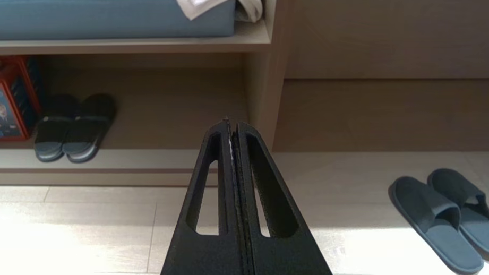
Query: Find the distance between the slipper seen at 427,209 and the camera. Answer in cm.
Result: 83.2 cm
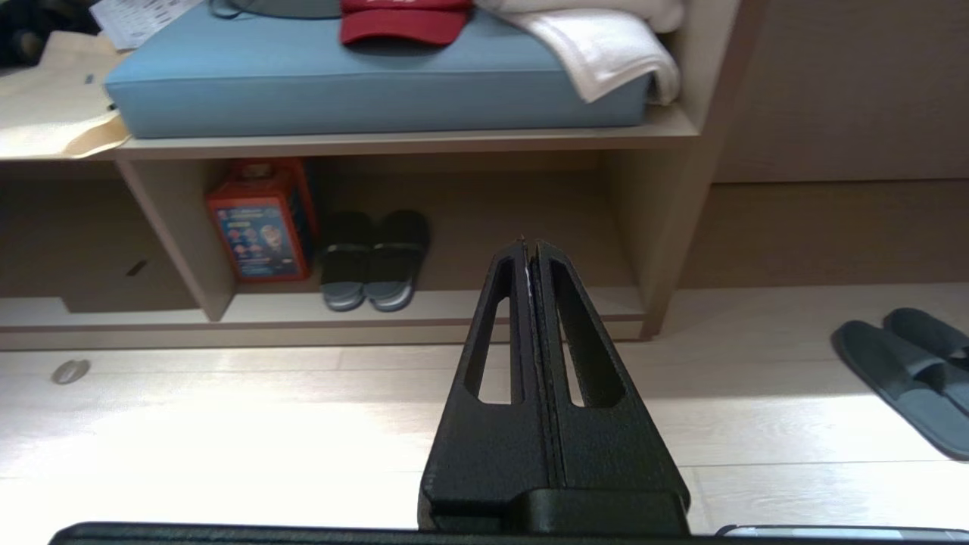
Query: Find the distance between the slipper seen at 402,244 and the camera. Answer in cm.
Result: 99.8 cm
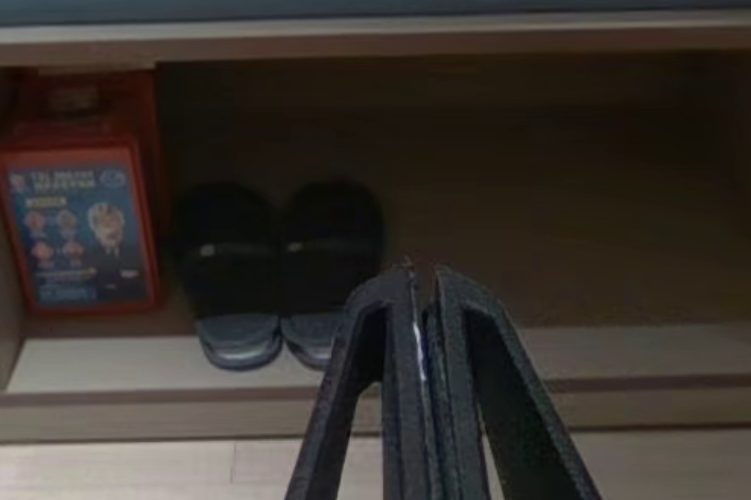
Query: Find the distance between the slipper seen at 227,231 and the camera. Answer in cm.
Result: 104.4 cm
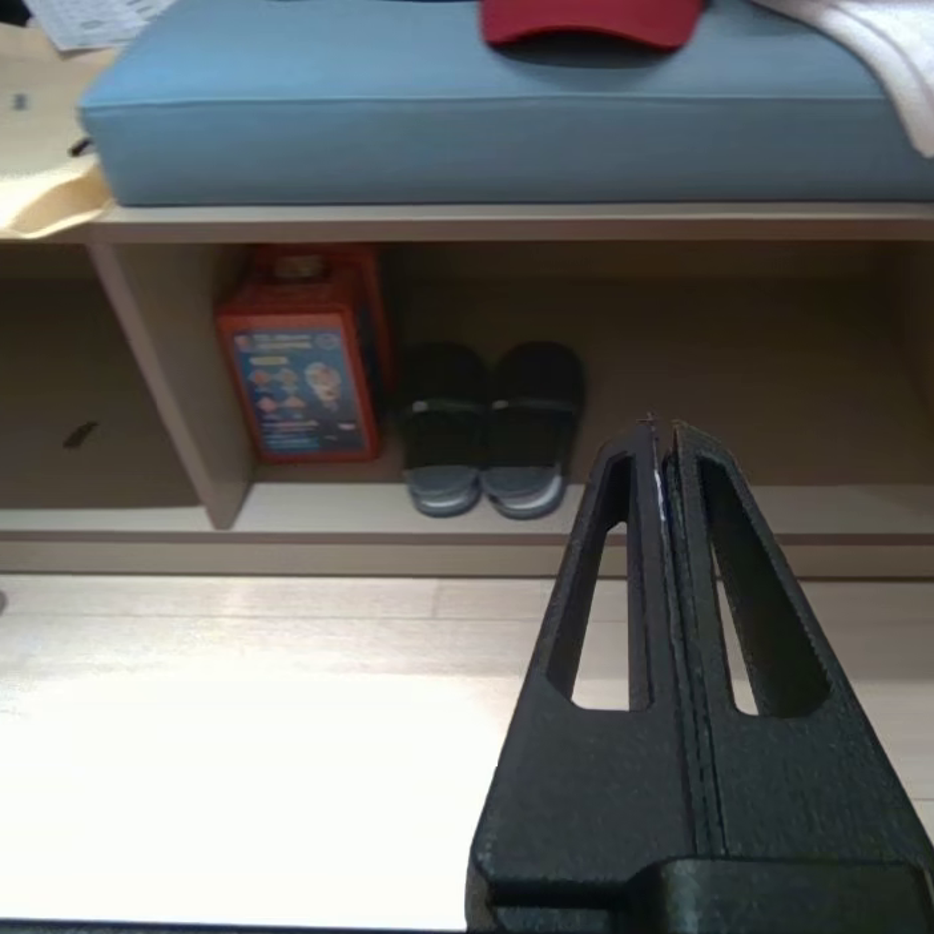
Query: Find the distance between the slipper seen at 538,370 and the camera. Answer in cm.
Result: 105.1 cm
